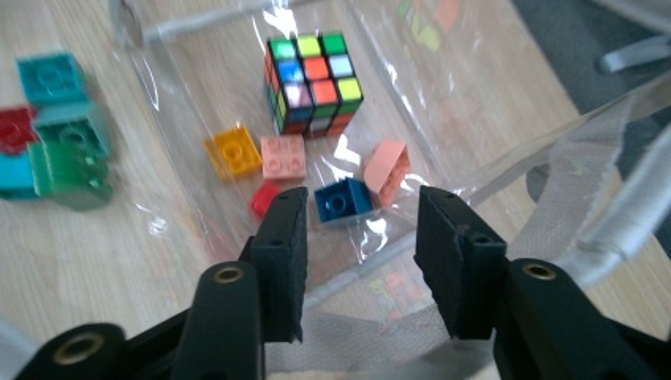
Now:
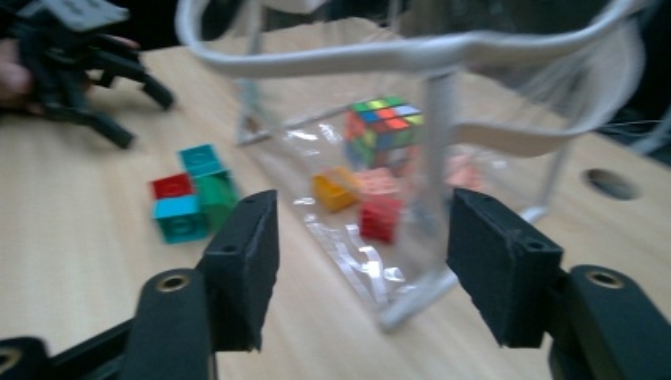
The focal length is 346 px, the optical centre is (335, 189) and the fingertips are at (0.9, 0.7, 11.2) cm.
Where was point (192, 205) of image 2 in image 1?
[30, 172]
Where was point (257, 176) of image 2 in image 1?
[143, 107]
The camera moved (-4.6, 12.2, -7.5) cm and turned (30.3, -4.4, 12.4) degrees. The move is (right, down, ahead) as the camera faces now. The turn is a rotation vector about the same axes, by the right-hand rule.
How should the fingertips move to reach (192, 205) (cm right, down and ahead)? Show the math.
In image 1: (30, 172)
Lens distortion: small
Without the rotation = (30, 172) rotated by (-30.3, 4.4, -12.4) degrees = (51, 438)
Parallax in y = 438 - 205 = 233 px
Pixels from centre = 438 - 189 = 249 px
Depth = (focal length * move down - pixels from centre * move ahead) / parallax = (346 * 12.2 - 249 * (-7.5)) / 233 = (4221.2 - (-1867.5)) / 233 = 6088.7 / 233 = 26.1 cm
Right of the camera = (x - centre x) * depth / focal length = (192 - 335) * 26.1 / 346 = -10.8 cm
Down from the camera = (y - centre y) * depth / focal length = (205 - 189) * 26.1 / 346 = 1.2 cm
From the fingertips = (right, down, depth) - fingertips = (-10.8, 1.2, 26.1) - (0.9, 0.7, 11.2) = (-11.7, 0.5, 14.9) cm
If I closed now, would that point be between the fingertips? no
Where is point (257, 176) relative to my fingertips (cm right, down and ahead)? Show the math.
In image 1: (143, 107)
Lens distortion: small
Without the rotation = (143, 107) rotated by (-30.3, 4.4, -12.4) degrees = (176, 335)
Parallax in y = 335 - 176 = 159 px
Pixels from centre = 335 - 189 = 146 px
Depth = (focal length * move down - pixels from centre * move ahead) / parallax = (346 * 12.2 - 146 * (-7.5)) / 159 = (4221.2 - (-1095)) / 159 = 5316.2 / 159 = 33.4 cm
Right of the camera = (x - centre x) * depth / focal length = (257 - 335) * 33.4 / 346 = -7.5 cm
Down from the camera = (y - centre y) * depth / focal length = (176 - 189) * 33.4 / 346 = -1.3 cm
From the fingertips = (right, down, depth) - fingertips = (-7.5, -1.3, 33.4) - (0.9, 0.7, 11.2) = (-8.4, -2.0, 22.2) cm
If I closed now, would that point be between the fingertips? no
